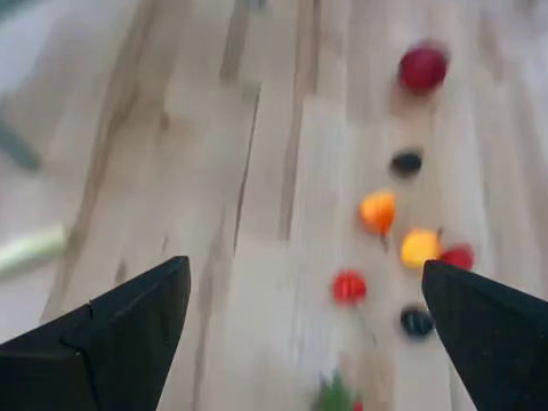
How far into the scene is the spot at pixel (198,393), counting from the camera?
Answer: Roughly 25.5 cm
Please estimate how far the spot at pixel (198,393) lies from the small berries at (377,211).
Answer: Roughly 19.1 cm
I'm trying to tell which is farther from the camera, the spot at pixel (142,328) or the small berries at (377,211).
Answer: The small berries at (377,211)
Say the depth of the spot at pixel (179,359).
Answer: Roughly 26.3 cm
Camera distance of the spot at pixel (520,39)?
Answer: Roughly 43.5 cm
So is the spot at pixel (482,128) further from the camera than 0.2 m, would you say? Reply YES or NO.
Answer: YES
